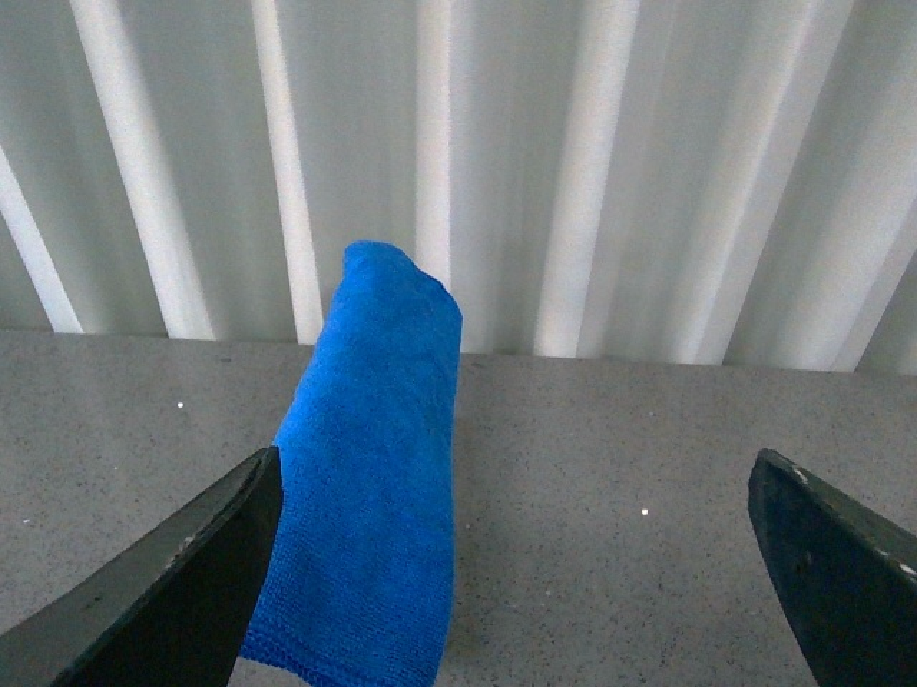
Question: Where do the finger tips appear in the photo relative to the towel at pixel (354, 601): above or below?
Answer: above

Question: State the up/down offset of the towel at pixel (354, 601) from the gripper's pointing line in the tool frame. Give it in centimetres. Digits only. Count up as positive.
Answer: -14.6

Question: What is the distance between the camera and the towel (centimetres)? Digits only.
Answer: 24.5

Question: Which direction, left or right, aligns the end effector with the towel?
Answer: left

